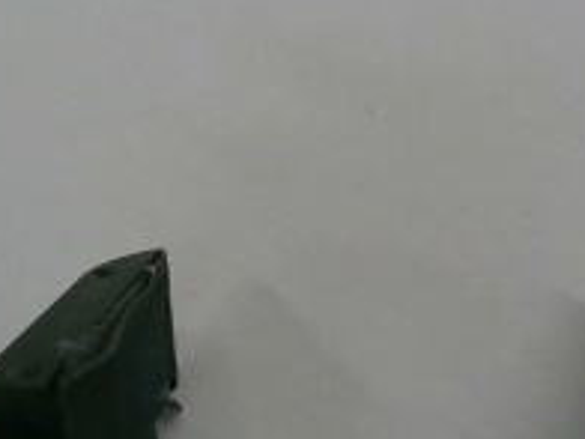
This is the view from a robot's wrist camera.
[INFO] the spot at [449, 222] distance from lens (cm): 12.0
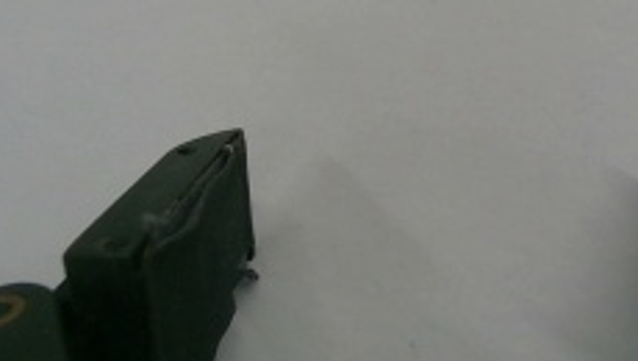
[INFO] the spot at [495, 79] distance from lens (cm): 12.0
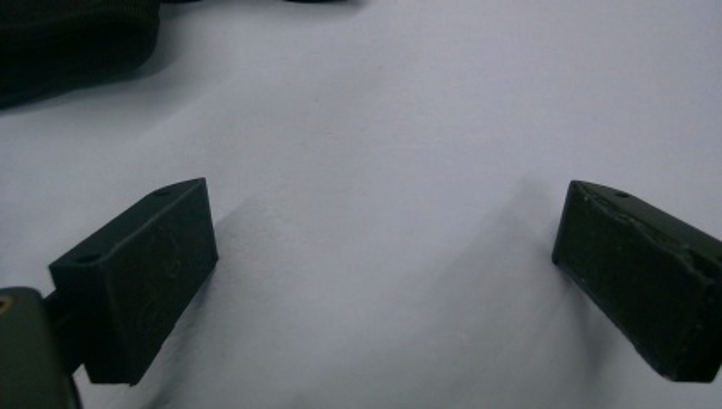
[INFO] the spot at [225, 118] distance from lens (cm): 11.6
